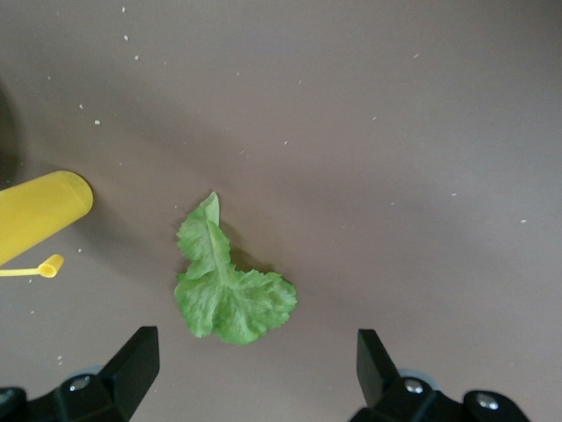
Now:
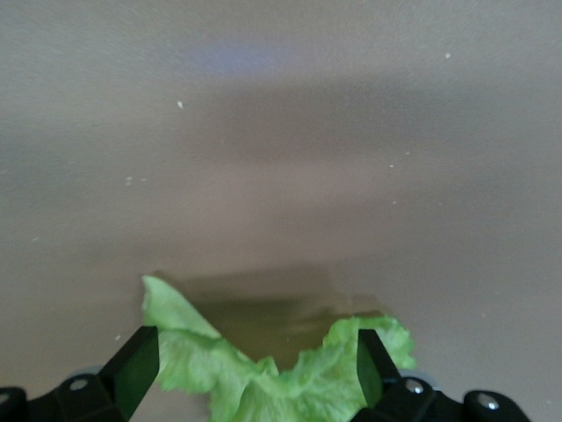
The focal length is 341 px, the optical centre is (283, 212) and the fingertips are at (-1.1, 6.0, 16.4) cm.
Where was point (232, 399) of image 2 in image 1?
[201, 271]
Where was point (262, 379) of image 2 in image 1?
[222, 271]
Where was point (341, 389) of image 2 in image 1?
[249, 304]
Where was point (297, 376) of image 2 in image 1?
[242, 278]
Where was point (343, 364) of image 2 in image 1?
[259, 294]
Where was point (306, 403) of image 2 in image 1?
[228, 299]
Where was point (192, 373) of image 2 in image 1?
[194, 247]
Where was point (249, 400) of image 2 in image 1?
[205, 279]
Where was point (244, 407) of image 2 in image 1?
[200, 280]
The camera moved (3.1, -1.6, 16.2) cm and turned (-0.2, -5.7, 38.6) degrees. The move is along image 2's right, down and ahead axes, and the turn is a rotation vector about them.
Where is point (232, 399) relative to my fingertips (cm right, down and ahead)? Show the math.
Match in image 1: (201, 271)
Lens distortion: small
Corrected for the turn = (201, 271) rotated by (0.2, 5.7, -38.6) degrees = (287, 296)
Parallax in y = 296 - 399 = -103 px
Pixels from centre = 296 - 212 = 84 px
Depth = (focal length * move down - pixels from centre * move ahead) / parallax = (341 * (-1.6) - 84 * 16.2) / (-103) = (-545.6 - 1360.8) / (-103) = -1906.4 / (-103) = 18.5 cm
Right of the camera = (x - centre x) * depth / focal length = (232 - 283) * 18.5 / 341 = -2.8 cm
Down from the camera = (y - centre y) * depth / focal length = (399 - 212) * 18.5 / 341 = 10.1 cm
From the fingertips = (right, down, depth) - fingertips = (-2.8, 10.1, 18.5) - (-1.1, 6.0, 16.4) = (-1.7, 4.1, 2.1) cm
Would closing now pinch that exact spot? no
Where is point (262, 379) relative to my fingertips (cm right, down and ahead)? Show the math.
Match in image 1: (222, 271)
Lens distortion: small
Corrected for the turn = (222, 271) rotated by (0.2, 5.7, -38.6) degrees = (303, 284)
Parallax in y = 284 - 379 = -95 px
Pixels from centre = 284 - 212 = 72 px
Depth = (focal length * move down - pixels from centre * move ahead) / parallax = (341 * (-1.6) - 72 * 16.2) / (-95) = (-545.6 - 1166.4) / (-95) = -1712 / (-95) = 18.0 cm
Right of the camera = (x - centre x) * depth / focal length = (262 - 283) * 18.0 / 341 = -1.1 cm
Down from the camera = (y - centre y) * depth / focal length = (379 - 212) * 18.0 / 341 = 8.8 cm
From the fingertips = (right, down, depth) - fingertips = (-1.1, 8.8, 18.0) - (-1.1, 6.0, 16.4) = (0.0, 2.8, 1.6) cm
Would closing now pinch that exact spot? no
